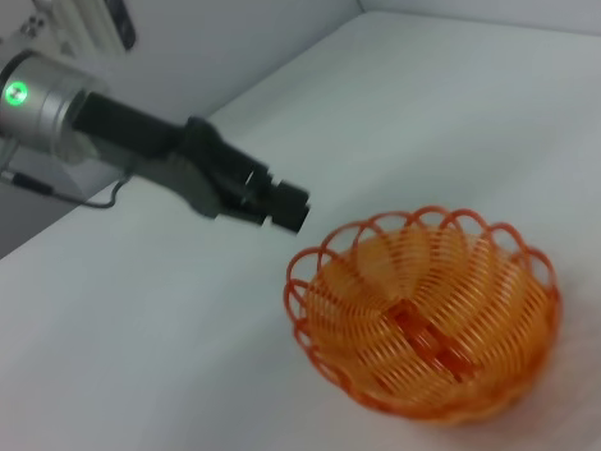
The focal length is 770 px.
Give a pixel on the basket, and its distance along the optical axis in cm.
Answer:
(423,313), 43.3 cm

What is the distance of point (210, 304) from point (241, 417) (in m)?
0.132

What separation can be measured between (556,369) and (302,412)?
0.141 meters

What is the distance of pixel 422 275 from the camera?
0.449 meters

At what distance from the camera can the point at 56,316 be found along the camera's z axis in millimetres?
680

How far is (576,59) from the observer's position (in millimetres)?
607

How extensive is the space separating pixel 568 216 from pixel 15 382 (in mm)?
437

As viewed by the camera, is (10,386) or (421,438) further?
(10,386)

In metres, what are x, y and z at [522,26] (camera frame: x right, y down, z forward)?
(0.199, -0.179, 0.697)

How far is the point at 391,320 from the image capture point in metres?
0.439

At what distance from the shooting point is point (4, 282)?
79.5 cm

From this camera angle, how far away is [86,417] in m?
0.537

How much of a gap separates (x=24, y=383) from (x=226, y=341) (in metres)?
0.192

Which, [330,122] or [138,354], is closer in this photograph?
[138,354]

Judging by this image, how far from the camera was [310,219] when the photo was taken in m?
0.606

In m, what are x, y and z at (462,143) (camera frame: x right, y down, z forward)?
(0.123, -0.062, 0.589)

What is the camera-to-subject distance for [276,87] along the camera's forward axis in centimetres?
87.6

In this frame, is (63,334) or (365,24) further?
(365,24)
